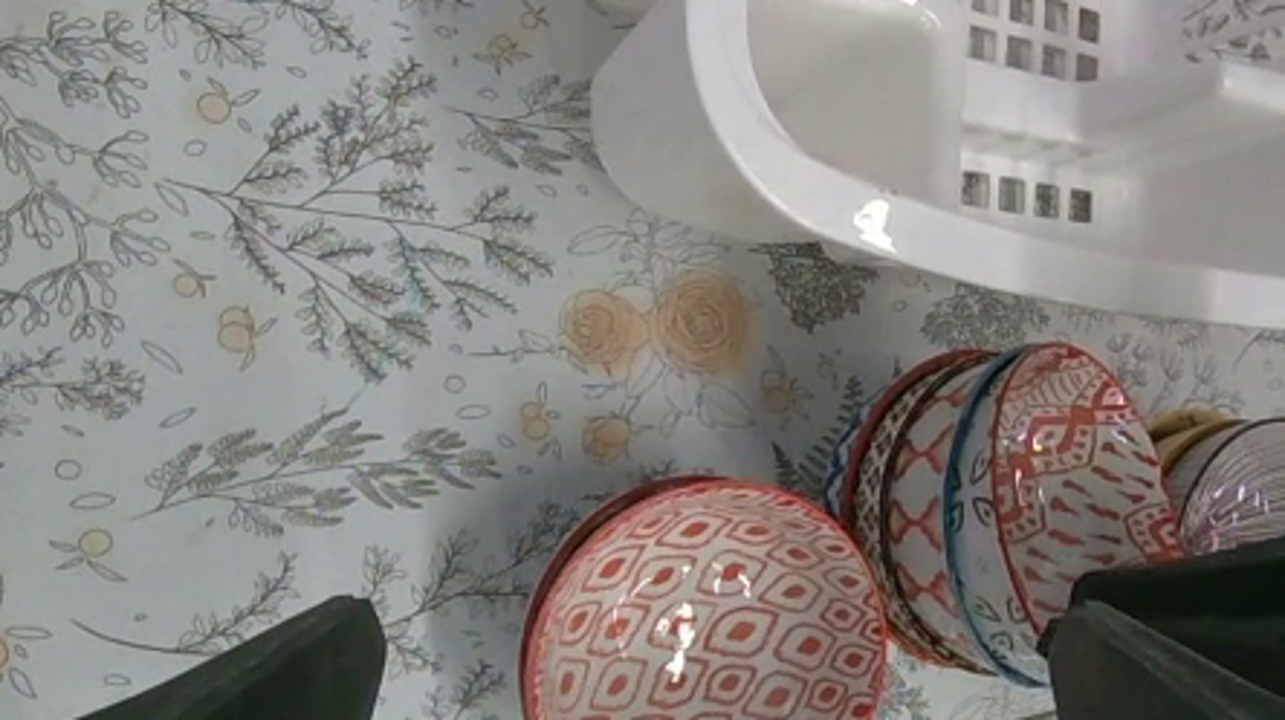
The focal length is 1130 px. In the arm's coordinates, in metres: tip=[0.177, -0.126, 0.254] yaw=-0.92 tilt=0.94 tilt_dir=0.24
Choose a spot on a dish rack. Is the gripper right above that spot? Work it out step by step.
Dish rack: pixel (1083, 33)
Going straight down, the gripper lands at: (361, 499)
Gap right in the image ≈ 0.309 m
Gap up in the image ≈ 0.202 m
Image right, in the arm's axes = (cos(yaw), sin(yaw)) = (cos(-0.92), sin(-0.92)) = (0.606, -0.796)
Image up, in the arm's axes = (-sin(yaw), cos(yaw)) = (0.796, 0.606)
Move = gap right * image right + gap up * image up = 0.309 * (0.606, -0.796) + 0.202 * (0.796, 0.606) = (0.348, -0.124) m
New position = tip + move = (0.177, -0.126) + (0.348, -0.124) = (0.525, -0.250) m
Length of the move = sqrt(0.348^2 + (-0.124)^2) = 0.369 m
Lined up (within 0.02 m)? 0.369 >= 0.02, so no
